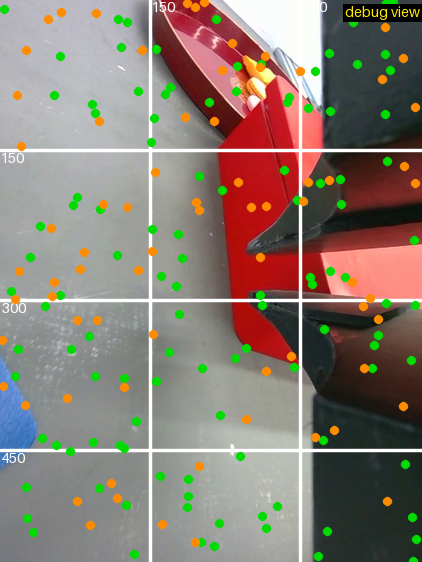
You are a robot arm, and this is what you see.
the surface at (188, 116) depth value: 29.7 cm
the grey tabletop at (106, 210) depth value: 17.8 cm
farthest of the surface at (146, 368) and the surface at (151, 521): The surface at (146, 368)
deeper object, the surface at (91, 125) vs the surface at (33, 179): The surface at (91, 125)
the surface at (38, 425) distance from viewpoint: 11.0 cm
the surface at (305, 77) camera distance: 78.4 cm
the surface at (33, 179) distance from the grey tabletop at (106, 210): 3.6 cm
